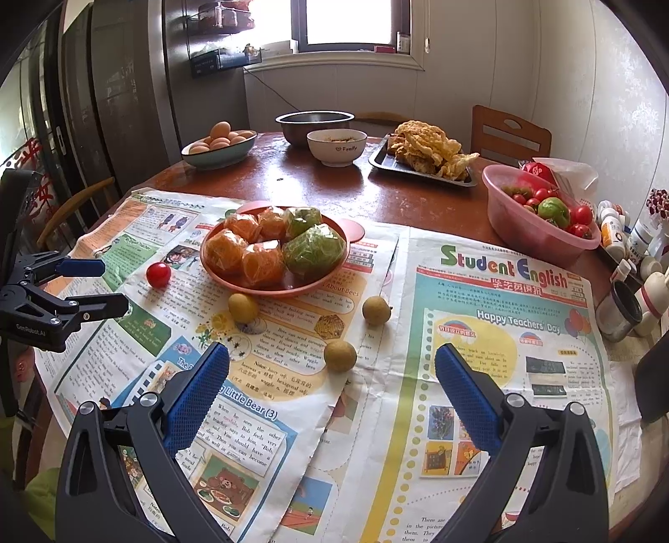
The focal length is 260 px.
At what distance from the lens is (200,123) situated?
82.4cm

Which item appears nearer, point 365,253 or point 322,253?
point 322,253

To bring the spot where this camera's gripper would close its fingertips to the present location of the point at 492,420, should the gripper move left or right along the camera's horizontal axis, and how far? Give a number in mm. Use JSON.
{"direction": "right", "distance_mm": 49}

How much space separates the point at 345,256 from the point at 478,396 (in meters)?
0.169

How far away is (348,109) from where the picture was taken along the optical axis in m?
1.087

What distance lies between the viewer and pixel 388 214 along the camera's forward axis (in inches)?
13.14

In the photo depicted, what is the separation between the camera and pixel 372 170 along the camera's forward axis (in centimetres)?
44.7

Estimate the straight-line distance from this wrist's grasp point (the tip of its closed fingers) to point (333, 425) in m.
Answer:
0.068

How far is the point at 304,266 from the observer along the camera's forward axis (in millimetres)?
213

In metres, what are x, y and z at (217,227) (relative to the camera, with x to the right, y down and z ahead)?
(-0.130, -0.056, 0.269)

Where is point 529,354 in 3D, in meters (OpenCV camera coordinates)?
(0.181, 0.072, 0.175)

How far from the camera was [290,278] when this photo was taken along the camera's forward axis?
22.7cm

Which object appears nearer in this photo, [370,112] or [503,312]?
[503,312]

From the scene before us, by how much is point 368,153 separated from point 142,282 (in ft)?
1.633

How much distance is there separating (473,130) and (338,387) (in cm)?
113.2

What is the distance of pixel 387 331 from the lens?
204 mm

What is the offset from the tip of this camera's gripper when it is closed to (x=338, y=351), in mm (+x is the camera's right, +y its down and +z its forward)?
(4, 15, 43)

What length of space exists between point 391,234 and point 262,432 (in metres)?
0.244

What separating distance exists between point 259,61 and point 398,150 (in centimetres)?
95.3

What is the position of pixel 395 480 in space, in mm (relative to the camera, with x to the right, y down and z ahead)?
(40, 130, 120)

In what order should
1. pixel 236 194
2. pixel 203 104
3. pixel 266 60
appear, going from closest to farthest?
pixel 236 194, pixel 203 104, pixel 266 60

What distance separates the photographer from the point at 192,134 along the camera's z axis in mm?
809

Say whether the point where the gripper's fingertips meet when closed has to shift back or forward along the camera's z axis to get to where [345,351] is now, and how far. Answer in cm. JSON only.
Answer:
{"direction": "forward", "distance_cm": 4.2}

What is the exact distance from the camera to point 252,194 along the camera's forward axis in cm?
38.4

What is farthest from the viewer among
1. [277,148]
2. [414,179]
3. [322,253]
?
[277,148]

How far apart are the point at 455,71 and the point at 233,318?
4.446 ft

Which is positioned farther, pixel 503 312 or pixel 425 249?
pixel 425 249
